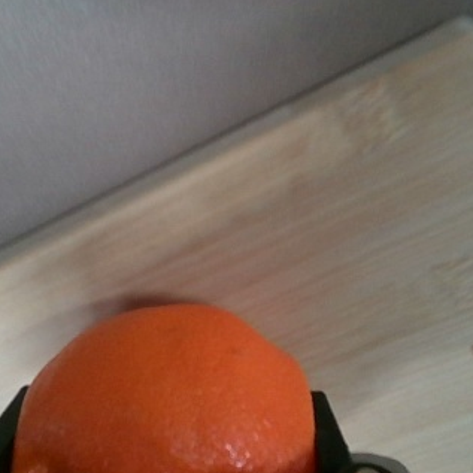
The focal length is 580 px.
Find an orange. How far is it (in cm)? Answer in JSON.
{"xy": [166, 431], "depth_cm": 11.6}
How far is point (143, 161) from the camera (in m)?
0.16
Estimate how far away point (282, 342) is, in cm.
16.7
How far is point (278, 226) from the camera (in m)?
0.15
